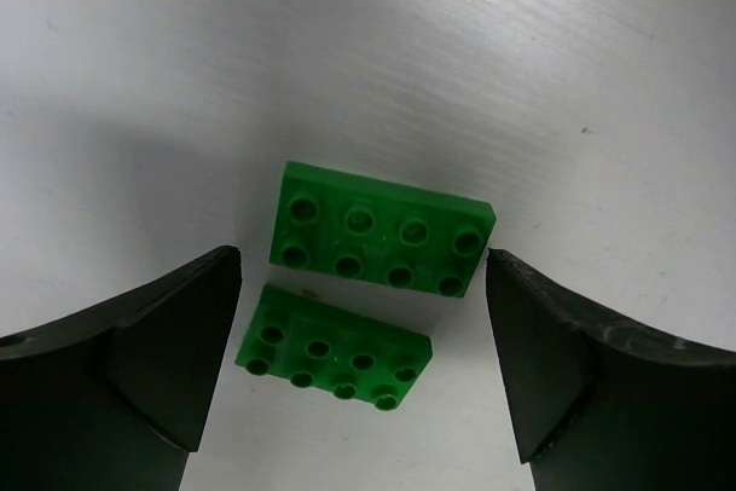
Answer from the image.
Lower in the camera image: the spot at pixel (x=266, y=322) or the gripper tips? The spot at pixel (x=266, y=322)
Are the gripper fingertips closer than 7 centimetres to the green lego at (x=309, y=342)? Yep
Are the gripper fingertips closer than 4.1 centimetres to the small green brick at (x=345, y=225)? Yep
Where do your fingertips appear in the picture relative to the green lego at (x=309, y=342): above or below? Above
